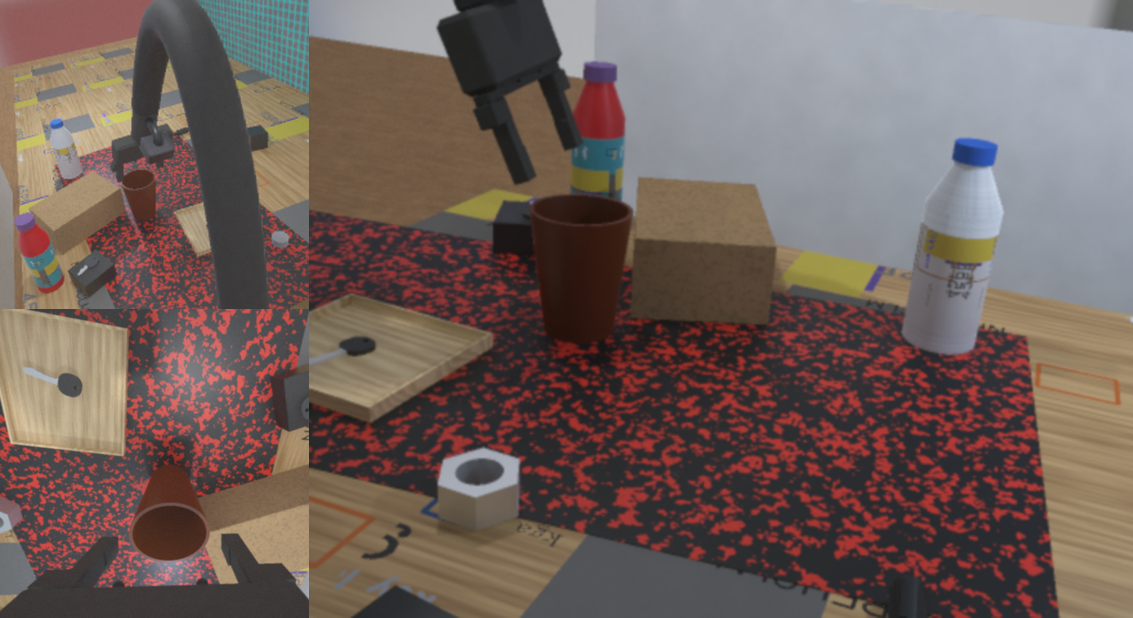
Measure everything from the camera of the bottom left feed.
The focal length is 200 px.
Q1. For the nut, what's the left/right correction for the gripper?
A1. left: 21.0 centimetres

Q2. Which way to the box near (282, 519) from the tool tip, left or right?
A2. right

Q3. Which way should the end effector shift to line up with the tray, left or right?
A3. left

